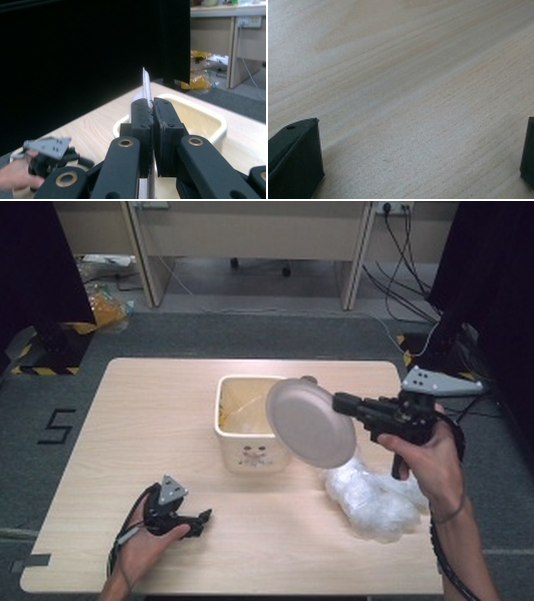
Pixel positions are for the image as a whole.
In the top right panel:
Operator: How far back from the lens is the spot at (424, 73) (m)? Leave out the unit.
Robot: 0.135
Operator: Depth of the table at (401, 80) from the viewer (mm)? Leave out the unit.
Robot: 132
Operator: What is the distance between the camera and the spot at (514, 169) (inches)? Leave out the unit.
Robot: 4.3
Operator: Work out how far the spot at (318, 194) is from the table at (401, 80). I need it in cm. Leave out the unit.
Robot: 6.6
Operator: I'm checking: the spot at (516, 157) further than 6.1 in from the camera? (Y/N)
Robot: N
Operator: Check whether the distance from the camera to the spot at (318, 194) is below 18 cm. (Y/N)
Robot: Y
